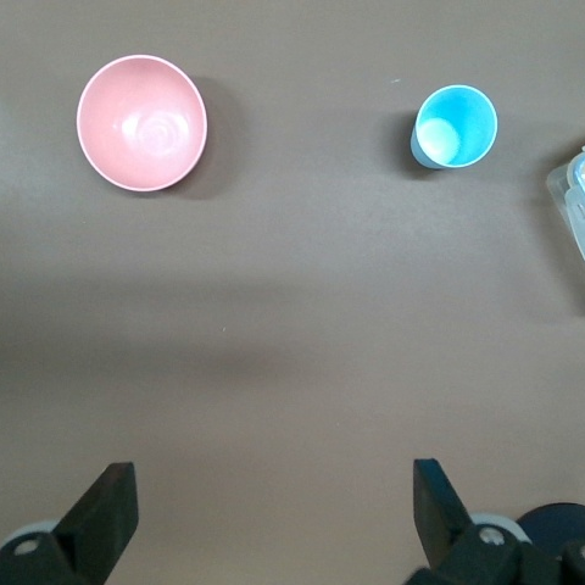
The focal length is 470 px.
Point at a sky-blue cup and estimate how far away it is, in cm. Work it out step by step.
Location: (455, 131)
Opposite edges: (453, 85), (453, 167)
Span in the image = 167 − 85 = 82 px
Physical span ≈ 8.6 cm
Depth = focal length × physical span ÷ span in the image = 470 × 8.6 ÷ 82 = 49.3 cm
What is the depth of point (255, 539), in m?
0.596
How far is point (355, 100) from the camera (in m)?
0.520
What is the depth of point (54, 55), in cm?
52.3
